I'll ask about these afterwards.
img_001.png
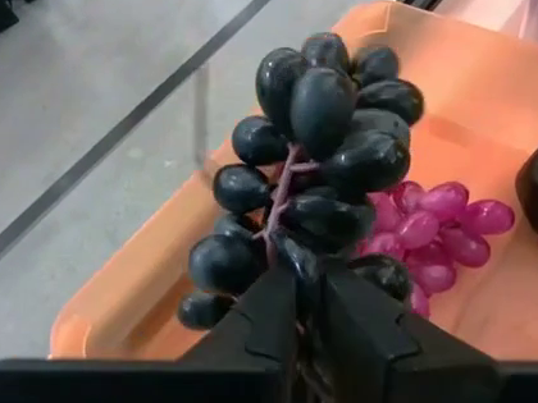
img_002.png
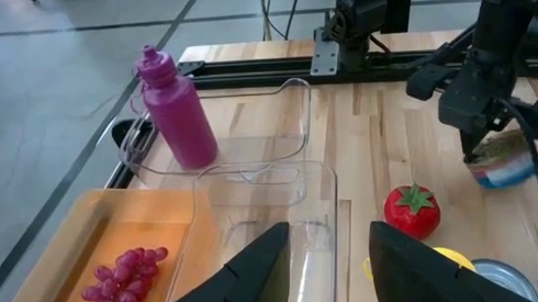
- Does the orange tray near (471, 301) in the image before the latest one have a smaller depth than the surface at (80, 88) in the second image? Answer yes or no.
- yes
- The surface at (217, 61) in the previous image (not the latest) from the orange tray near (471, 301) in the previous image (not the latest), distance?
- 159.8 cm
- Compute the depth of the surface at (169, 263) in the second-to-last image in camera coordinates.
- 22.0 cm
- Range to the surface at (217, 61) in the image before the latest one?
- 165.3 cm
